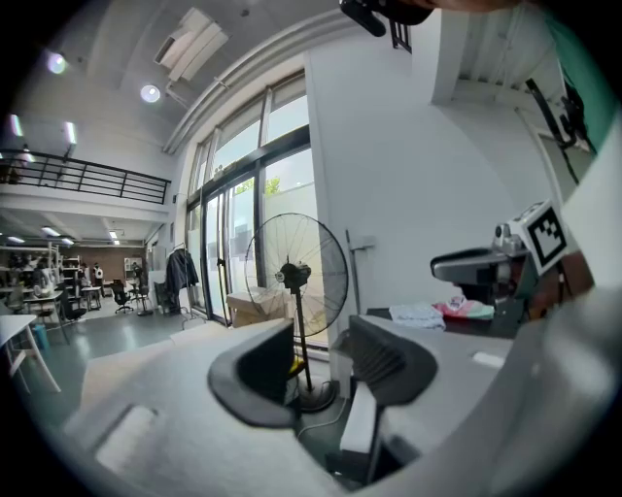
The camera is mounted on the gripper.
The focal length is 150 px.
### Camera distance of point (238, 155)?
2.1 m

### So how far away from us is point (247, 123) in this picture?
2.2 m

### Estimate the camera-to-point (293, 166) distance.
1.7 m

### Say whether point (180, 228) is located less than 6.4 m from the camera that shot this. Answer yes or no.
yes

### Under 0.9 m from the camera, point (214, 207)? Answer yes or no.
no

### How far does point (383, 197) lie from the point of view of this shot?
1.0 m

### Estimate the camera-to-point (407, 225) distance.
0.9 m

